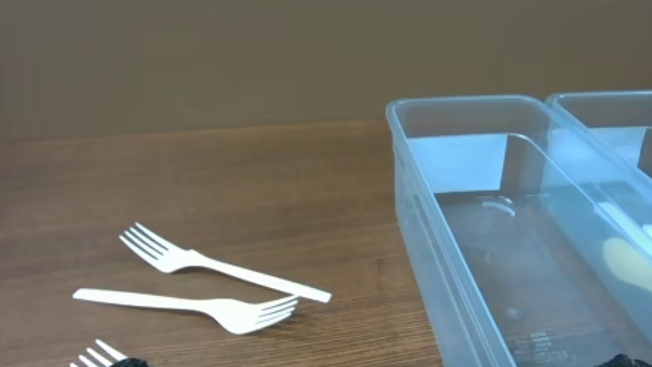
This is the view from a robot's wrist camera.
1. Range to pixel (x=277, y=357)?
The camera is 29.8 cm from pixel (x=277, y=357).
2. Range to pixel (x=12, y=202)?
The camera is 47.9 cm from pixel (x=12, y=202).
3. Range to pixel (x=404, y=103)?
The camera is 38.6 cm from pixel (x=404, y=103).
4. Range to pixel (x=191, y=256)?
The camera is 38.7 cm from pixel (x=191, y=256).
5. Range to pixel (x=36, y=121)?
The camera is 59.0 cm from pixel (x=36, y=121).
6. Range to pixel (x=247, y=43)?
The camera is 56.0 cm from pixel (x=247, y=43).
